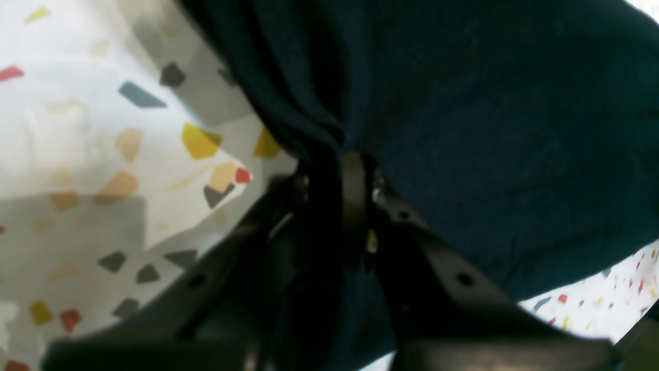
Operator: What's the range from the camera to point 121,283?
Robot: Roughly 9.5 centimeters from the viewpoint.
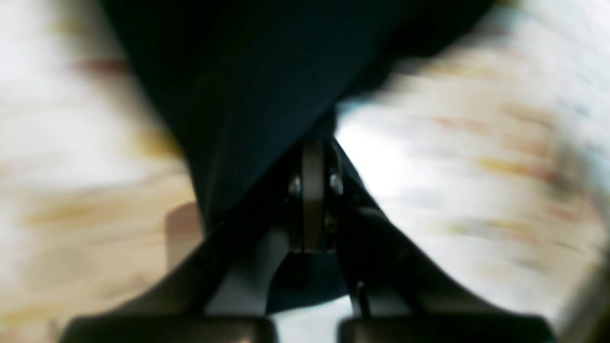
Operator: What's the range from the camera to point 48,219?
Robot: Roughly 9.5 centimeters from the viewpoint.
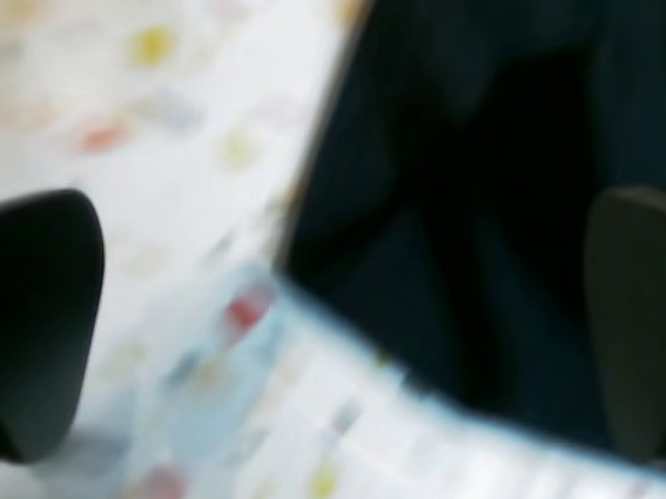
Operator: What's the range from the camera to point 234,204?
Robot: Roughly 19.6 centimeters from the viewpoint.
